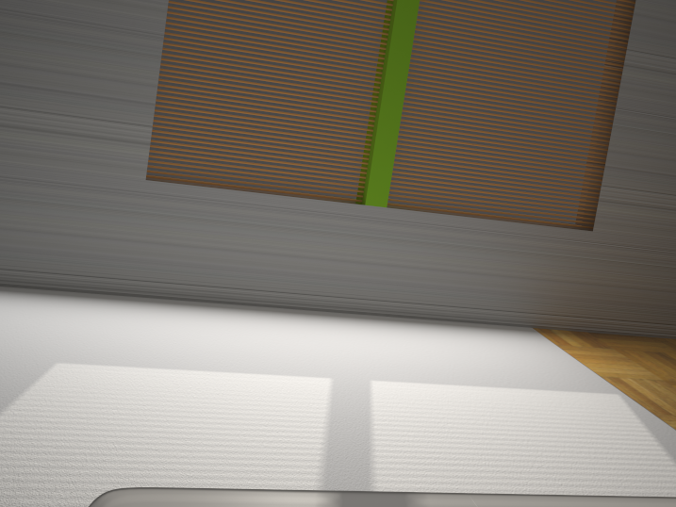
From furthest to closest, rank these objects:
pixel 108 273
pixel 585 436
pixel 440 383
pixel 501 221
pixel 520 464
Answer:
pixel 501 221, pixel 108 273, pixel 440 383, pixel 585 436, pixel 520 464

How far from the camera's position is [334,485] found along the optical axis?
9.65ft

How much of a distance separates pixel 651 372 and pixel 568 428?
1275mm

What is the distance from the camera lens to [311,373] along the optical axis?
3.97m

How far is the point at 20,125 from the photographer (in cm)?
439

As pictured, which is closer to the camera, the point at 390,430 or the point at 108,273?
the point at 390,430

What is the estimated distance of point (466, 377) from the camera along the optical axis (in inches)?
167

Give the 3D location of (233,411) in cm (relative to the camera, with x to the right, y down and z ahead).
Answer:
(-42, 63, 342)

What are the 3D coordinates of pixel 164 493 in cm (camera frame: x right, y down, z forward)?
(-34, 47, 169)

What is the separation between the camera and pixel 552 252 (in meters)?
5.28

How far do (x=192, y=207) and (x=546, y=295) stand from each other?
2.30 m

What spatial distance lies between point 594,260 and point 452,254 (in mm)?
984

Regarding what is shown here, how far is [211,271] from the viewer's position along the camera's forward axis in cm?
481

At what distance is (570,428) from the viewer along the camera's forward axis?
3780 millimetres

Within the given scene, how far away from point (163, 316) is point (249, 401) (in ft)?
3.72

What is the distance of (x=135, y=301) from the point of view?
4671 mm

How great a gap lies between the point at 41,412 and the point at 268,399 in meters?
0.91

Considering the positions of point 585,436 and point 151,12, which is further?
point 151,12

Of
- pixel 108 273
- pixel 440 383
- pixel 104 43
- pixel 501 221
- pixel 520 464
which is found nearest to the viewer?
pixel 520 464

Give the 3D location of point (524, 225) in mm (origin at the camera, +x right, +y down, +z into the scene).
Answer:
(1169, -175, 5195)

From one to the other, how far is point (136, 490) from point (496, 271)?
3.82 meters

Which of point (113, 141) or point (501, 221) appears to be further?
point (501, 221)

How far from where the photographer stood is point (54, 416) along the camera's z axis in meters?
3.14
